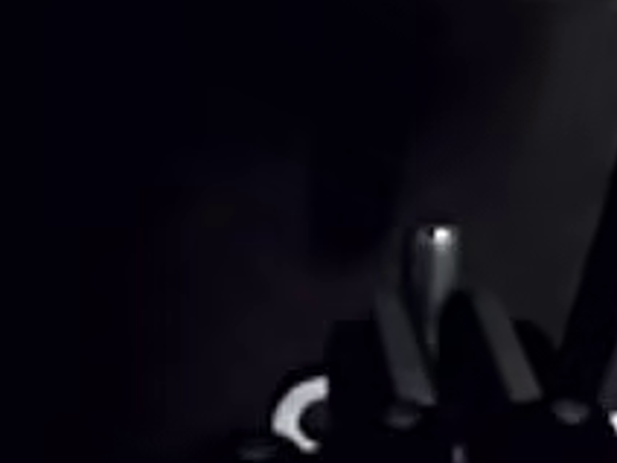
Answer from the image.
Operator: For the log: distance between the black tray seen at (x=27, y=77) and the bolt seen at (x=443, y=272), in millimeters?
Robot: That's roughly 80 millimeters.
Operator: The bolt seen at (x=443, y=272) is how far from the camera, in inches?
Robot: Around 7.3 inches.
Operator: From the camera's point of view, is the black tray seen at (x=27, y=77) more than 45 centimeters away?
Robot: Nope
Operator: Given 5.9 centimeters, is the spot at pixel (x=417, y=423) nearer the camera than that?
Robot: Nope
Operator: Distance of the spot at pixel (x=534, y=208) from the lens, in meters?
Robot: About 0.215 meters from the camera.
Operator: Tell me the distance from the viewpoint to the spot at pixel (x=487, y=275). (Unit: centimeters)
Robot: Depth: 22.2 centimeters.
